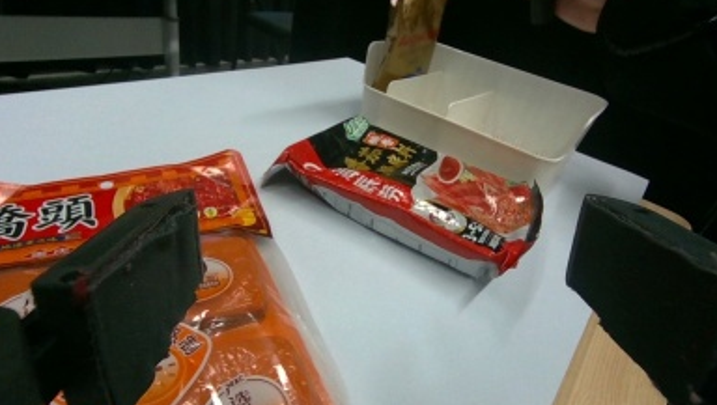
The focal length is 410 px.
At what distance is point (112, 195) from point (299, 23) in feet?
4.751

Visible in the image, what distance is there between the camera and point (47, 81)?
177.4 cm

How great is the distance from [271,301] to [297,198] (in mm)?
126

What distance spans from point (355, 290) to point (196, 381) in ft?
0.375

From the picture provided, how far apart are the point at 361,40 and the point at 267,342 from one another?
4.628ft

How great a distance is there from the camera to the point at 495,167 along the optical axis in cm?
38.7

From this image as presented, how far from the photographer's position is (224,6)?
2331 mm

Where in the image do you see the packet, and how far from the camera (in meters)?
[415, 25], 0.430 meters

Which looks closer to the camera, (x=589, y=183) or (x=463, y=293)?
(x=463, y=293)

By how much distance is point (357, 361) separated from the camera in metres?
0.211

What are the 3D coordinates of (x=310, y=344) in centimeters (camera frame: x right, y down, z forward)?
(-2.4, 7.1, 20.3)

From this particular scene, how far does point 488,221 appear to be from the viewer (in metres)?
0.306

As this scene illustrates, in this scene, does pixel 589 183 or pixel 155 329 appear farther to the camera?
pixel 589 183

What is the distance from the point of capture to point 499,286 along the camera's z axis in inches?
11.27

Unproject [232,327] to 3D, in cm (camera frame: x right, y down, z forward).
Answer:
(-5.9, 5.8, 18.7)

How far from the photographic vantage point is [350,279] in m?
0.262

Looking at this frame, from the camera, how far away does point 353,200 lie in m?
0.300

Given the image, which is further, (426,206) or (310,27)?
(310,27)
